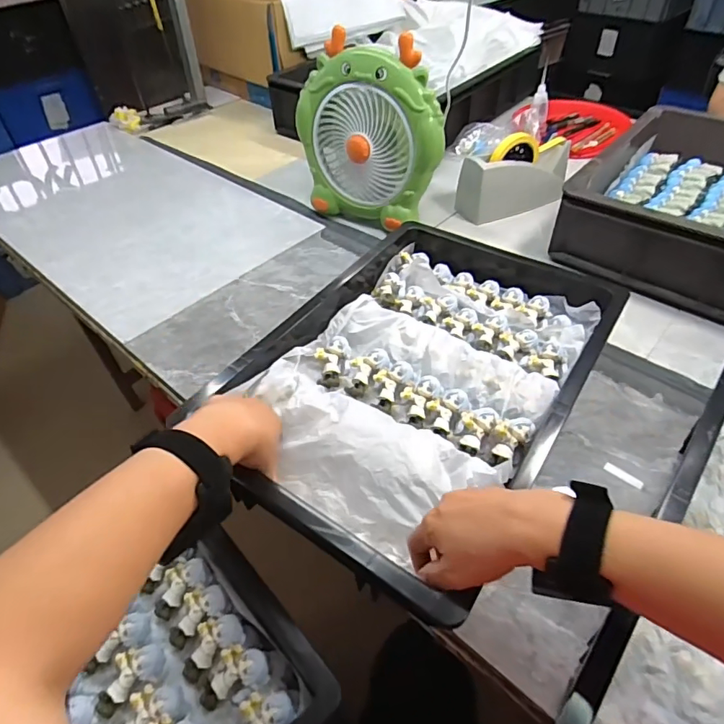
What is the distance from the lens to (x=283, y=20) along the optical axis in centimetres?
97.3

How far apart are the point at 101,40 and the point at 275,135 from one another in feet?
2.860

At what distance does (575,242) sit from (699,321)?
0.597 feet

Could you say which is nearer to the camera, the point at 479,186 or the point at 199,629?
the point at 199,629

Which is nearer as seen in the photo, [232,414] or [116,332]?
[232,414]

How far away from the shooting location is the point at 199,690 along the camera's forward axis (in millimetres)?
427

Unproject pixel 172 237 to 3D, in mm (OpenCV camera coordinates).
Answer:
(-317, -208, 813)

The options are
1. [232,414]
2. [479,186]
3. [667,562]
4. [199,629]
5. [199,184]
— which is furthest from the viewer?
[199,184]

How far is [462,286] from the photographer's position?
61.9 cm

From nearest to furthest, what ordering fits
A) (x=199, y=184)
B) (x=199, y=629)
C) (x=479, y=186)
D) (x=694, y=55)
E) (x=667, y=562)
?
1. (x=667, y=562)
2. (x=199, y=629)
3. (x=479, y=186)
4. (x=199, y=184)
5. (x=694, y=55)

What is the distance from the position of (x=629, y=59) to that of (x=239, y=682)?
6.273ft

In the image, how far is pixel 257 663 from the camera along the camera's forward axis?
0.425 meters

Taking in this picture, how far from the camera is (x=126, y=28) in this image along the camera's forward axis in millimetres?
1455

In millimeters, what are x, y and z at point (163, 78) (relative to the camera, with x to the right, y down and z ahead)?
(-645, -921, 1579)

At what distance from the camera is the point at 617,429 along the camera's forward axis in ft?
1.695

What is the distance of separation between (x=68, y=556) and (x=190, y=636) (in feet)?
0.879

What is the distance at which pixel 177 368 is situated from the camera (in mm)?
591

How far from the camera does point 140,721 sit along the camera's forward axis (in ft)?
1.317

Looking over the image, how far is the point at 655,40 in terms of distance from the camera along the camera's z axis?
1471 mm

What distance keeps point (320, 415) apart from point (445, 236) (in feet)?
1.073

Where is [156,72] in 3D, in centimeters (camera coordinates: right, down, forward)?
(-65.9, -93.0, 156.3)

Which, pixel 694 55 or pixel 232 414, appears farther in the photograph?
pixel 694 55

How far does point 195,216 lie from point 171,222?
0.145 ft
